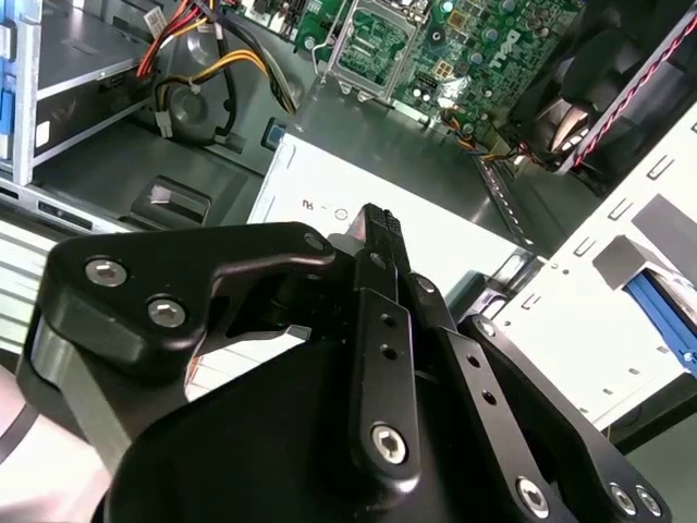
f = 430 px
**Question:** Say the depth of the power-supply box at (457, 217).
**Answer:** I'd estimate 21.3 cm.

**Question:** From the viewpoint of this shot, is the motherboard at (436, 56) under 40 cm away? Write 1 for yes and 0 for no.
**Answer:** 1

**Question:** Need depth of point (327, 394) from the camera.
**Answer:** About 7.8 cm.

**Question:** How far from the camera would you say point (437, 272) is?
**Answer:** About 23.1 cm.

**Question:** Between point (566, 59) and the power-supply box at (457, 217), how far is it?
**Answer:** About 11.9 cm apart.

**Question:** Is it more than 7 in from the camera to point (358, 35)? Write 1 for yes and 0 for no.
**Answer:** 1

